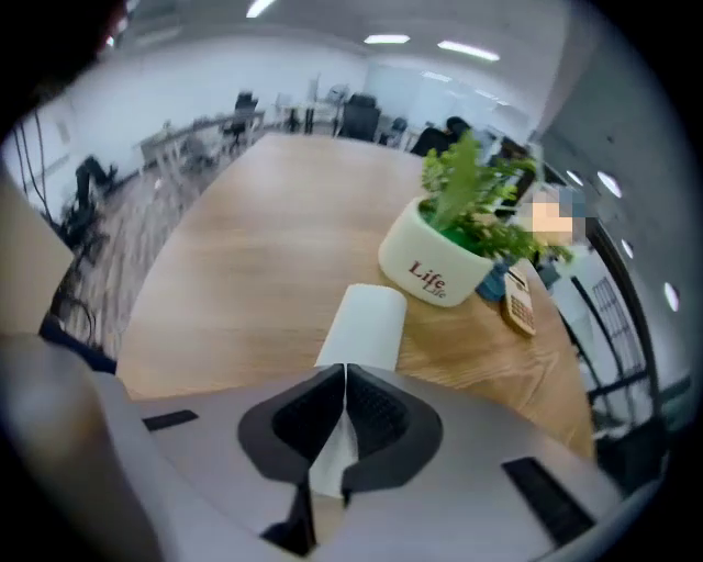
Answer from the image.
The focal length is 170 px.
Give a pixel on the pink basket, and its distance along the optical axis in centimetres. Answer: I don't see the pink basket anywhere in the frame.
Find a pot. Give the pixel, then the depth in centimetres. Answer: column 434, row 269, 14.7 cm
